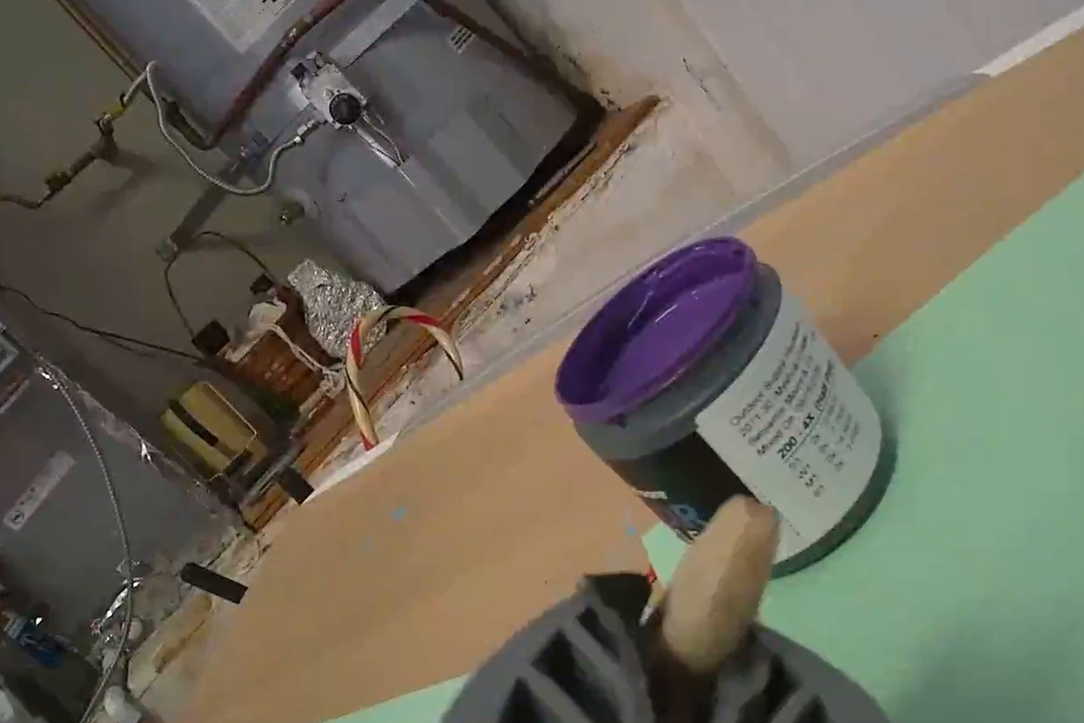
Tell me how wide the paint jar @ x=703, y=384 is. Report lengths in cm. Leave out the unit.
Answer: 6.6
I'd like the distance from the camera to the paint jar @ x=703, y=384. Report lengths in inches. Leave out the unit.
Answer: 8.4
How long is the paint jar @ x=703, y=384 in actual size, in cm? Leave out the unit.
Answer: 10.3
